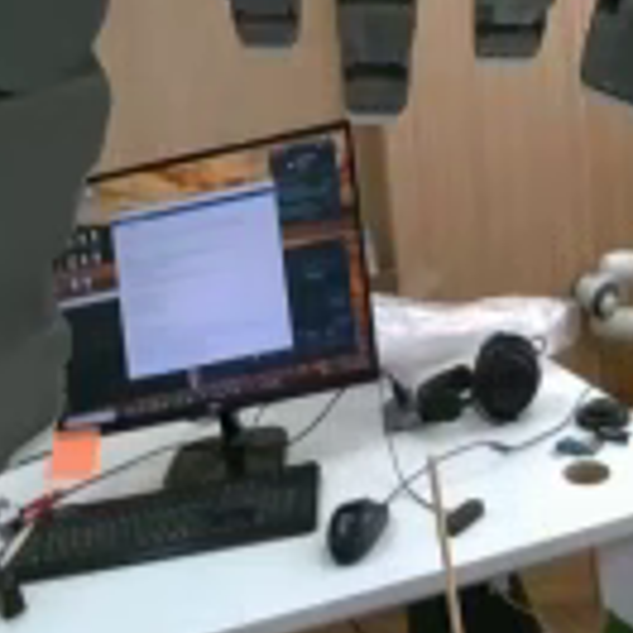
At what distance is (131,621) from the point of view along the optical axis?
76.6 centimetres

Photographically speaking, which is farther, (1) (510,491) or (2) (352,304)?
(2) (352,304)

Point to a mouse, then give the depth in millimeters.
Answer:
(357, 529), 792 millimeters

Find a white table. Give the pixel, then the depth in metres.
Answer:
(275, 606), 0.740 metres

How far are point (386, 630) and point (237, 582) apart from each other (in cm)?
120.0

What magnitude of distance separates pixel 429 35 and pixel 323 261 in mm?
1615

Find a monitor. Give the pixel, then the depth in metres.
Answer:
(218, 299), 1.057 metres

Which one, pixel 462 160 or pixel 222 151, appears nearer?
pixel 222 151

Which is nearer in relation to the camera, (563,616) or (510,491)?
(510,491)

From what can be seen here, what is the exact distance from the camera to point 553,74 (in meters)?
2.52

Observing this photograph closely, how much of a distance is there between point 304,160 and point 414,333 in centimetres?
28.8

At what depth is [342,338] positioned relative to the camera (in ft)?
3.44

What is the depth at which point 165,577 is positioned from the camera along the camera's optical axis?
0.84 meters

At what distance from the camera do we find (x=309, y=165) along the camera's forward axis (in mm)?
1045

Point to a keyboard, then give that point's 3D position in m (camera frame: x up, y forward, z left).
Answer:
(170, 520), at (-0.216, 0.933, 0.205)

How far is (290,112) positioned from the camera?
2.59 m

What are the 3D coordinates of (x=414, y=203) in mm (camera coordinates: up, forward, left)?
(321, 2469, -371)

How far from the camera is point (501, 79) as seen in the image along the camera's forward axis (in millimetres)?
2487

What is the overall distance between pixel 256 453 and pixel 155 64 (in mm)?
1768

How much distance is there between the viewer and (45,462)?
50.19 inches

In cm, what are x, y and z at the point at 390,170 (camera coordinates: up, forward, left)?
(41.3, 244.7, -27.8)
